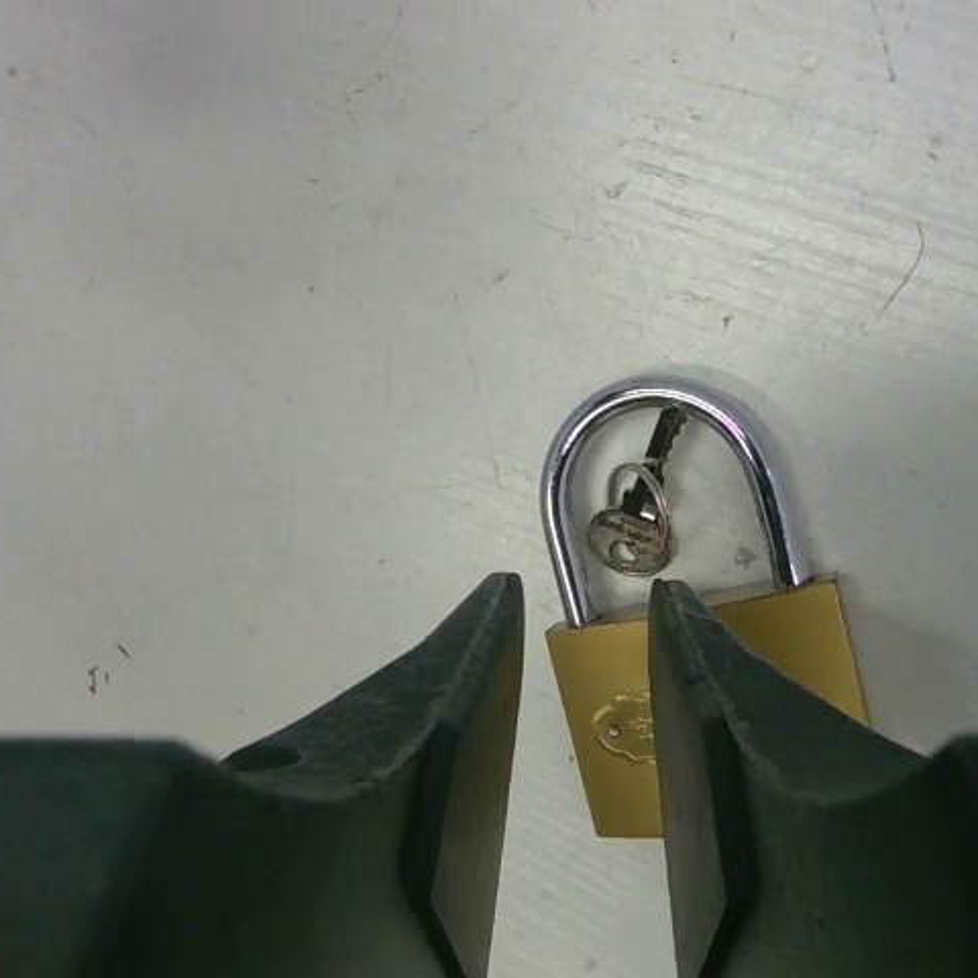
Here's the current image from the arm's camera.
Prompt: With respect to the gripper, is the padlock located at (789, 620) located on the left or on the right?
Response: right

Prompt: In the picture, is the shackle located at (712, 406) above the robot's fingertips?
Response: yes

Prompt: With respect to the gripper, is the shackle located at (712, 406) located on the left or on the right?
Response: right

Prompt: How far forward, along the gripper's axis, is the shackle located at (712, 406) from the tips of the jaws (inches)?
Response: 2.2

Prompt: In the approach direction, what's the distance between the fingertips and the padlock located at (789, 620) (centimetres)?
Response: 1.4

